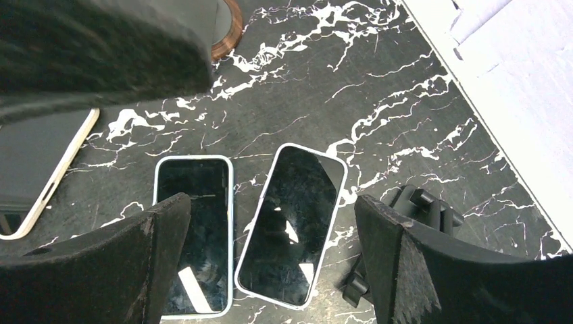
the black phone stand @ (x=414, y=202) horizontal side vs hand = right
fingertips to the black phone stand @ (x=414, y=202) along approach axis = 7.6 cm
